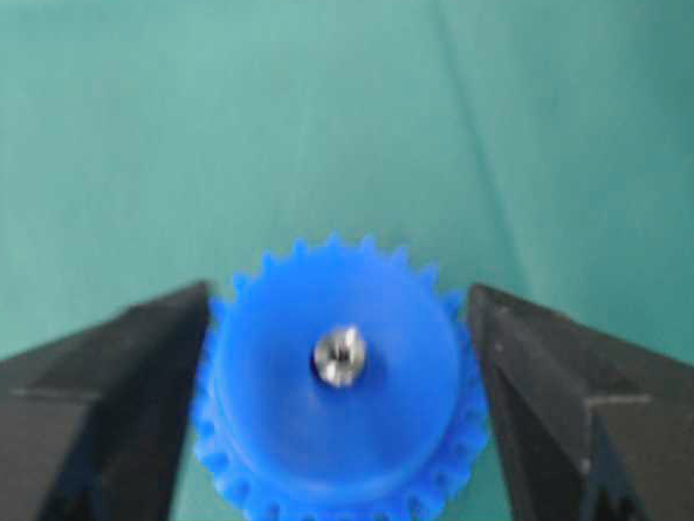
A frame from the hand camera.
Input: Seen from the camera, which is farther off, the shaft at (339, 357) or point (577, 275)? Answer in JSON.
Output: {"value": "point (577, 275)"}
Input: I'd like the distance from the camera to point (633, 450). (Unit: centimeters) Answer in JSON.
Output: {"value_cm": 8.6}
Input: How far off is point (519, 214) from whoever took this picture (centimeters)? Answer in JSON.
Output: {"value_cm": 24.3}
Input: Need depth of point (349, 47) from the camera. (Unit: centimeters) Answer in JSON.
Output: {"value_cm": 27.0}
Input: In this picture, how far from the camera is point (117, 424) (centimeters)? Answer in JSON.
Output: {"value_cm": 10.2}
